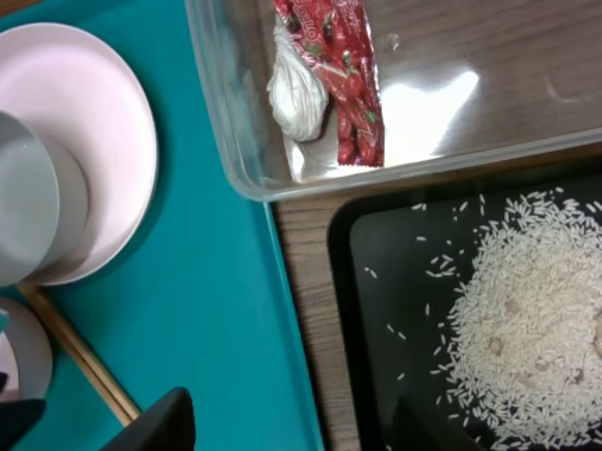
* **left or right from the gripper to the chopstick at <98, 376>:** left
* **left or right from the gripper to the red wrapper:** right
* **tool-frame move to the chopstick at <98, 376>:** left: 14.8 cm, down: 15.9 cm, forward: 19.7 cm
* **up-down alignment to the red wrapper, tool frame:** up: 7.9 cm
